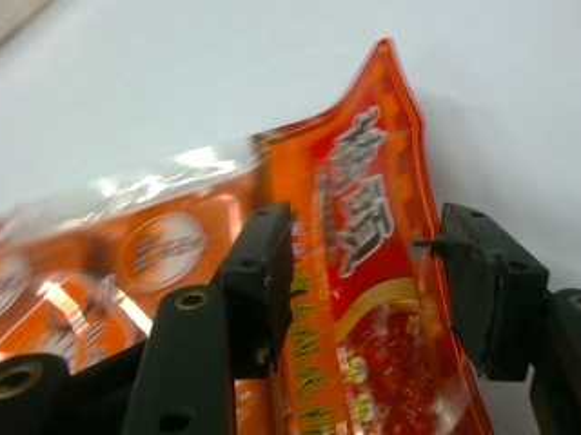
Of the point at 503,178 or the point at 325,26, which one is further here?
the point at 325,26

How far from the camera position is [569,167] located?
0.500ft

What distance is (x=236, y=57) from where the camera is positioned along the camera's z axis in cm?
25.0

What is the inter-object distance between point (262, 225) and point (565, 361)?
2.50 inches

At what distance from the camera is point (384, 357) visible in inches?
5.23

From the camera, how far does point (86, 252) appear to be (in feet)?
0.624

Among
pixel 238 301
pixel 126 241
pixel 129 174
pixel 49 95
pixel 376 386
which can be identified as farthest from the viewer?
pixel 49 95

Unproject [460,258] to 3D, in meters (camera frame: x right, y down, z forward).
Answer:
(0.039, 0.009, 0.087)

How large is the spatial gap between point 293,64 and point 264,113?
0.037 m

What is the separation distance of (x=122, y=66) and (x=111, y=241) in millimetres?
155

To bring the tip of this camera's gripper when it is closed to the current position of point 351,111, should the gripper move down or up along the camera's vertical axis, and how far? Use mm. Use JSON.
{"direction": "up", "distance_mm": 56}

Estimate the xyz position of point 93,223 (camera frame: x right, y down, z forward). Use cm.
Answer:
(-9.6, 0.3, 20.3)

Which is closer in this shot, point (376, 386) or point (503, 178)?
point (376, 386)

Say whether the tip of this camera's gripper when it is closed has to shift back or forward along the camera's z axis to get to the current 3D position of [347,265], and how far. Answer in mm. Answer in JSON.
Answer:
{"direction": "forward", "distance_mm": 40}

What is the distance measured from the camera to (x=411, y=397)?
0.126 metres

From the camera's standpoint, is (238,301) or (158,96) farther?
(158,96)

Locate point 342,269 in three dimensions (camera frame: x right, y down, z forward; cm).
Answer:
(2.0, 2.0, 15.2)

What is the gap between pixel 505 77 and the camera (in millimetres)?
182

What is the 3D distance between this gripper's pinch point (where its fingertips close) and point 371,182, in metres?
0.053

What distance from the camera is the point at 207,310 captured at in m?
0.069

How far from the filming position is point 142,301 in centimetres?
16.5

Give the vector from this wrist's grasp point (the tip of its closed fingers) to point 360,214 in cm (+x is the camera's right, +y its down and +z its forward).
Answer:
(0.9, -0.7, 4.5)

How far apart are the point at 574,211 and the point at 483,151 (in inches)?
1.73

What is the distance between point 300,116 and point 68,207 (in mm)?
135

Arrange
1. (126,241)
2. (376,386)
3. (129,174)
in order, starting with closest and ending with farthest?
(376,386) → (126,241) → (129,174)

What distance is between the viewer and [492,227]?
0.085m

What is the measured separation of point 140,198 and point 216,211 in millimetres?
51
